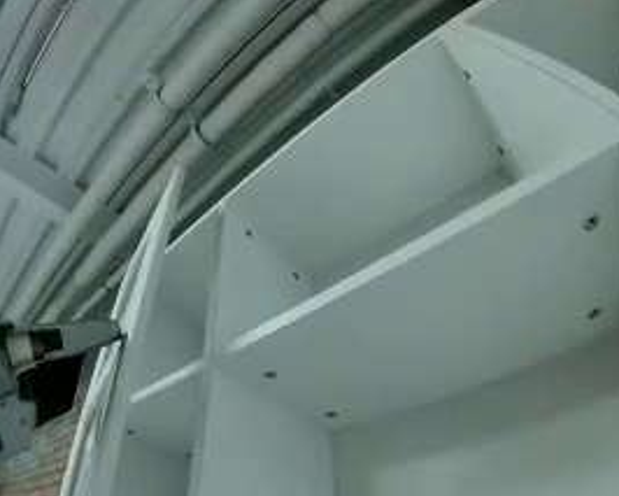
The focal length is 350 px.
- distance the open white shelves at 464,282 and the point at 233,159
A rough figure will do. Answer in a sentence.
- A string stretched from the open white shelves at 464,282 to the point at 233,159 would measure 1027 mm.
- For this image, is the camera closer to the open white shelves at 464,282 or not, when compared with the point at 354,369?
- yes
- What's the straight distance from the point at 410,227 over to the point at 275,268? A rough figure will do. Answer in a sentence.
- In the real scene, the point at 410,227 and the point at 275,268 are separated by 243 mm, point to point.
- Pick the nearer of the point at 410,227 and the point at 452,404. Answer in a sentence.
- For the point at 410,227 versus the point at 452,404, closer to the camera is the point at 452,404.
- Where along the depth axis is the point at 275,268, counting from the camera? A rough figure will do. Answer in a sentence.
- The point at 275,268 has a depth from the camera of 599 mm.
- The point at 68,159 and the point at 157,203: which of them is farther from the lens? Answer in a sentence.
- Comparing the point at 68,159 with the point at 157,203, the object at greater depth is the point at 68,159.
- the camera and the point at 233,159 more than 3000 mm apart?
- no
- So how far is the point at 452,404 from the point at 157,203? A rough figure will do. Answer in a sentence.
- The point at 452,404 and the point at 157,203 sit about 1143 mm from each other.
